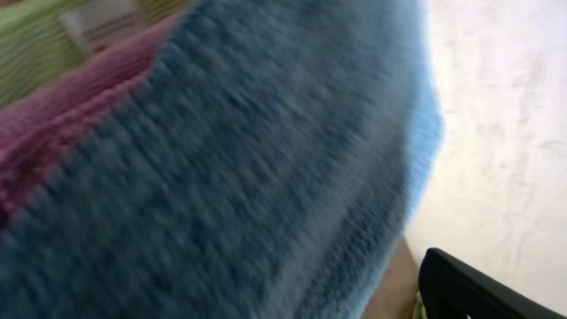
Would the white label remain out ahead of the end effector after it moves 5 in forward?
a. Yes
b. No
Answer:
b
How far do I need to slide sideways to line up with the white label?
a. left 3 in
b. right 3 in
Answer:
a
Is moving up or moving down in the wrist cam view what aims the gripper at the white label?
a. down
b. up
Answer:
b
